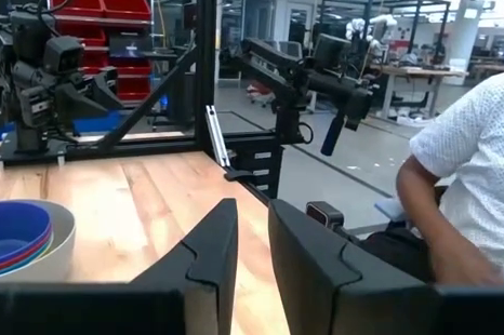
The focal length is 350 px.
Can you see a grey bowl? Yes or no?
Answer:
Yes.
